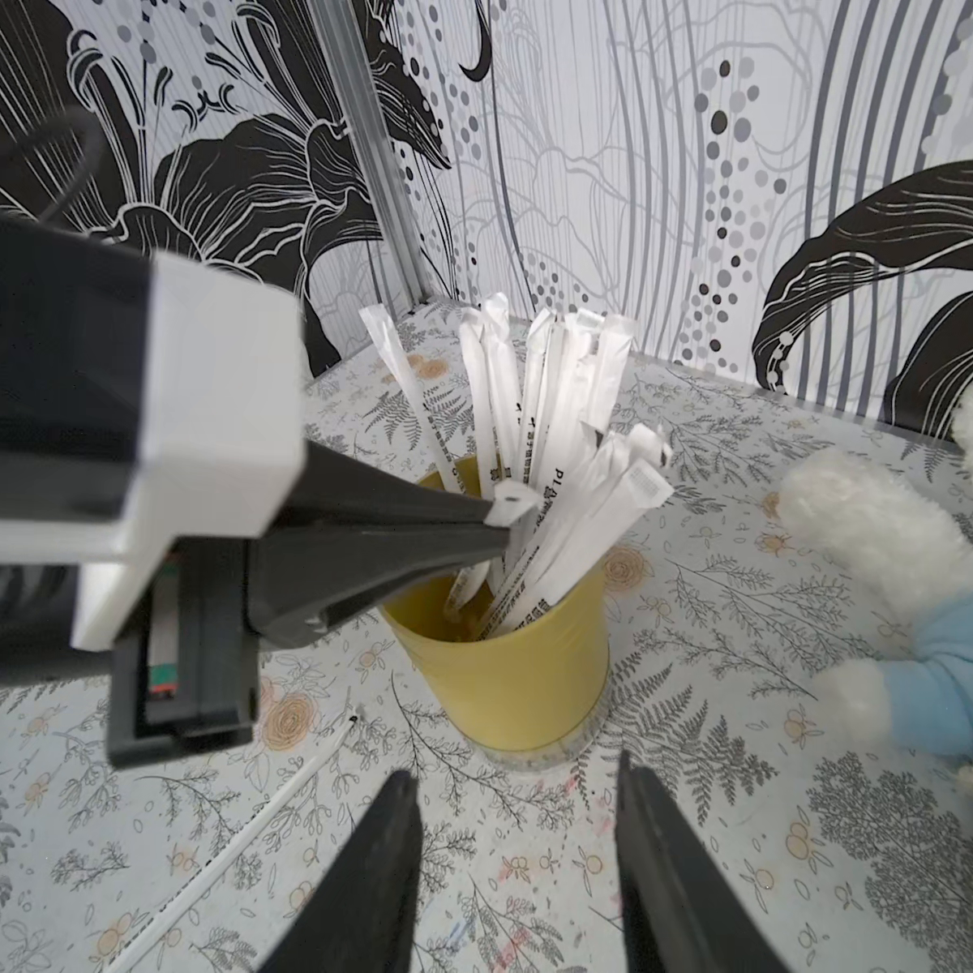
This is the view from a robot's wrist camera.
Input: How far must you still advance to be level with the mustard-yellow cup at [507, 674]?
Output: For the fingertips to be even with the mustard-yellow cup at [507, 674], the arm must advance 0.122m.
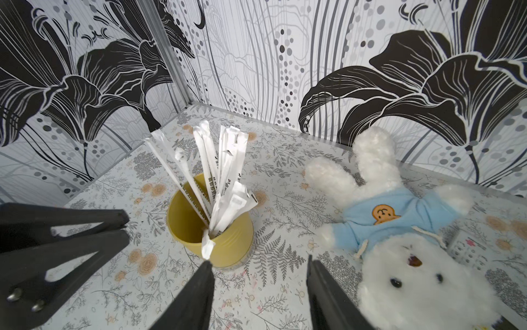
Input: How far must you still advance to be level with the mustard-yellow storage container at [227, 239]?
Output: For the fingertips to be even with the mustard-yellow storage container at [227, 239], the arm must advance 0.125m.
